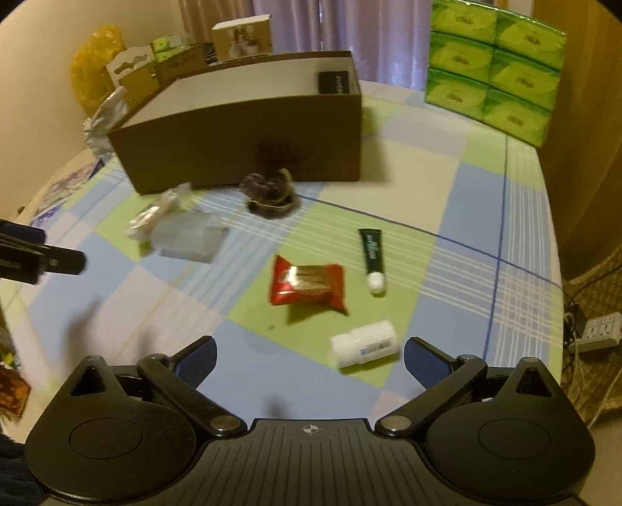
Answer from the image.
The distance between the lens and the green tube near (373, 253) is 271 mm.
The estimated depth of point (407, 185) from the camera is 344 mm.
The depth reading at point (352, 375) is 214 mm.
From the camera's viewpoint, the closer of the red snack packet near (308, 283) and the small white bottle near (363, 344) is the small white bottle.
